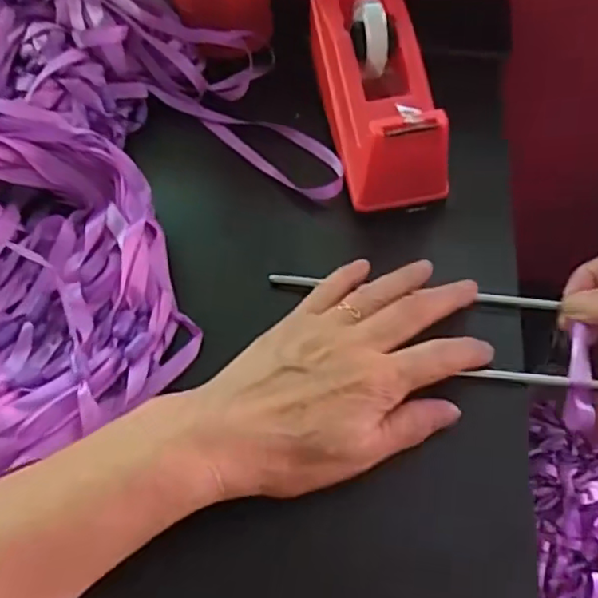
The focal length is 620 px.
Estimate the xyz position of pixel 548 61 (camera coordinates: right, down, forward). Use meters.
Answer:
(0.221, -0.211, 0.535)

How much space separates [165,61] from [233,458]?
301mm

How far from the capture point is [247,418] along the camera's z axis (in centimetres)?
27.4

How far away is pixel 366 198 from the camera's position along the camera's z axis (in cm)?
37.1

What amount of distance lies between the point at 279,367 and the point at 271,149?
0.866 feet

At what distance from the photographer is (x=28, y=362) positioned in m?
0.322

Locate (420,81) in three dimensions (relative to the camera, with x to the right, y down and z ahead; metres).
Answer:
(0.075, -0.135, 0.377)

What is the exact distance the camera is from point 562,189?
1.779 feet

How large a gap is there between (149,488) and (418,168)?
22.7 cm

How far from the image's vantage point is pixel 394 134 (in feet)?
1.104

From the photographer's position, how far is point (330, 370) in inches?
11.53

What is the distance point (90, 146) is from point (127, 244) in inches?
3.16

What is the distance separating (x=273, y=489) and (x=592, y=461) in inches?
20.61

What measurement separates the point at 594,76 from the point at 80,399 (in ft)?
1.593

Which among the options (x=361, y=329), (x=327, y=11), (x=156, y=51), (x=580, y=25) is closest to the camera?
(x=361, y=329)

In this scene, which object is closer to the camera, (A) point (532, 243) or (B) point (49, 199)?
(B) point (49, 199)

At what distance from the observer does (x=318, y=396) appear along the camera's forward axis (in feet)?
0.937

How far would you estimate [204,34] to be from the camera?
0.445 m

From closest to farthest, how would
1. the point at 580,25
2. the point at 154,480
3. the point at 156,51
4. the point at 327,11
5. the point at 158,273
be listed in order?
the point at 154,480 → the point at 158,273 → the point at 327,11 → the point at 156,51 → the point at 580,25

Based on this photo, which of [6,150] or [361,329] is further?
[6,150]

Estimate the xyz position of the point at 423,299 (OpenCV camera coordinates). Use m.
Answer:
(0.066, 0.000, 0.326)

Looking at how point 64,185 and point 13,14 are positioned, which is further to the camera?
point 13,14

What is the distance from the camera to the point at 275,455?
27.5 cm
